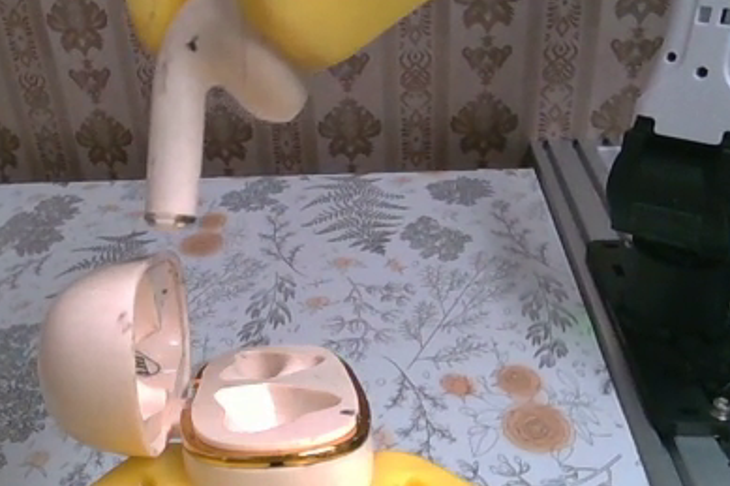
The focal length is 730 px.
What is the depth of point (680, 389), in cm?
43.1
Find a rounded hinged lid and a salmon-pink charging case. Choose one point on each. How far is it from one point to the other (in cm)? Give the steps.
Rounded hinged lid: pixel (115, 368), depth ≈ 7.6 cm
Salmon-pink charging case: pixel (269, 423), depth ≈ 7.9 cm
Gap across the image ≈ 1.7 cm
Depth gap = 7.9 − 7.6 = 0.3 cm
Straight-line distance = √(gap across the image² + depth gap²) = √(1.7² + 0.3²) = 1.7 cm
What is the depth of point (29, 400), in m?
0.499
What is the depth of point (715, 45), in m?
0.377
